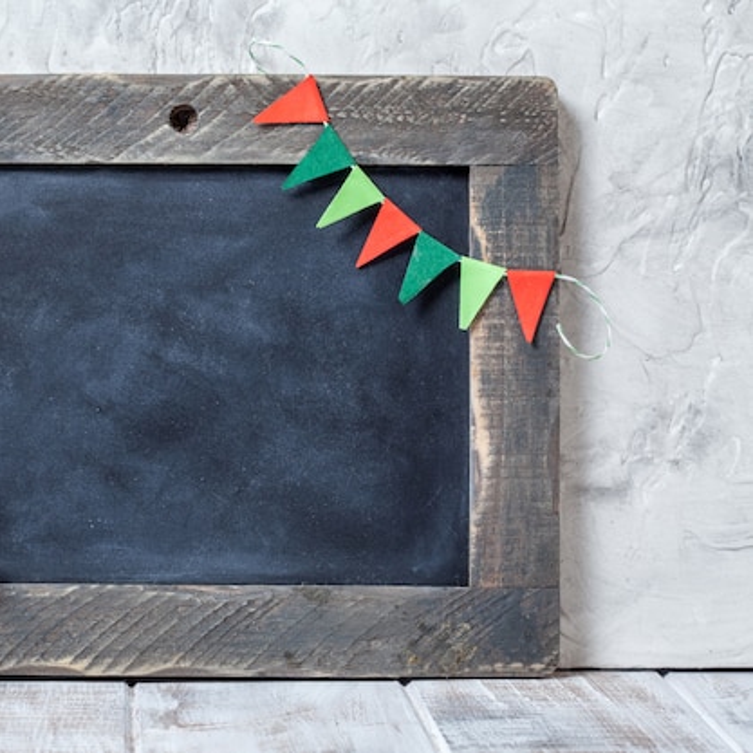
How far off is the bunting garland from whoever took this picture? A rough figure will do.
98cm
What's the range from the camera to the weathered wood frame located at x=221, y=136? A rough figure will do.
98cm
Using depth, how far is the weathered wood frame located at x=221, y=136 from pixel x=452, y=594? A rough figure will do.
25cm
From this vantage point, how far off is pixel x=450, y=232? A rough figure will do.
99cm
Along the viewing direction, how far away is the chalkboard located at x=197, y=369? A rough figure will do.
99cm
